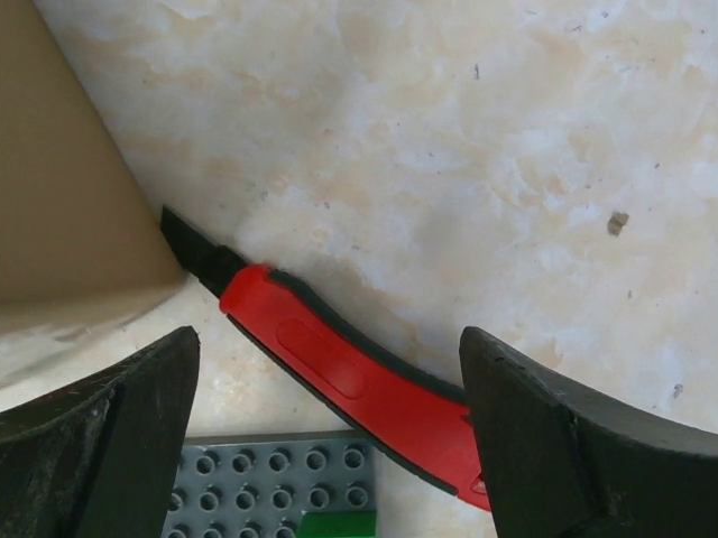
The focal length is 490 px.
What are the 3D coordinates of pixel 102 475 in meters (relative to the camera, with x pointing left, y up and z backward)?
(0.046, -0.037, -0.085)

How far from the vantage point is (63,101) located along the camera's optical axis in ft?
0.596

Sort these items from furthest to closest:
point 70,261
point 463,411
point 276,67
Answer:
point 276,67, point 463,411, point 70,261

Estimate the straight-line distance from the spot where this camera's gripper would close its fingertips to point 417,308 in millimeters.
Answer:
70

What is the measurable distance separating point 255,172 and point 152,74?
0.066 meters

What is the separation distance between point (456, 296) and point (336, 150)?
0.081 meters

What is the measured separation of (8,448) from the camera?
6.1 centimetres

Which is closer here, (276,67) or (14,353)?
(14,353)

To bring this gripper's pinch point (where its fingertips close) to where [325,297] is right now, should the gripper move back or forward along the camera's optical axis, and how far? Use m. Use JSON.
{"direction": "forward", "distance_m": 0.063}

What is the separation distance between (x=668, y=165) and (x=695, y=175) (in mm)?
11

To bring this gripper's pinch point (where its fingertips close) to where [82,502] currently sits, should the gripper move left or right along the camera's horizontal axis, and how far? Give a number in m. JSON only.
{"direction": "left", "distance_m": 0.037}

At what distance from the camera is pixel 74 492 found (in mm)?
76

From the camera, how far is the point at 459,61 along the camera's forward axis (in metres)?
0.208

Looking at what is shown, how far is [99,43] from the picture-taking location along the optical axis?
0.217 m

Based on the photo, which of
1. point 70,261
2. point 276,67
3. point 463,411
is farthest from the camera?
point 276,67

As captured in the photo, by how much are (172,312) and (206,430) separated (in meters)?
0.056

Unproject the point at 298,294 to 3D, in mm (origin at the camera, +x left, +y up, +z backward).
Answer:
(25, -11, -202)

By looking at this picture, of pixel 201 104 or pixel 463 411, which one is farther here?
pixel 201 104

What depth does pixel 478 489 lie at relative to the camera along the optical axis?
0.187 metres

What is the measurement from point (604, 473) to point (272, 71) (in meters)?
0.198

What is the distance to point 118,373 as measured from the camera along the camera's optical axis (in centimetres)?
10.0

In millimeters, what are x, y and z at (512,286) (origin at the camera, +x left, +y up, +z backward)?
(-65, -7, -207)

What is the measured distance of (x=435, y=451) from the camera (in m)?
0.190

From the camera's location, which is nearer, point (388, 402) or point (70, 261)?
point (70, 261)

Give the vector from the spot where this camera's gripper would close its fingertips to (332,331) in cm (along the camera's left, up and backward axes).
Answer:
(0.2, -0.4, -4.9)

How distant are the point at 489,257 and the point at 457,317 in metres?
0.029

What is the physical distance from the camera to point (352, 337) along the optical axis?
0.655 feet
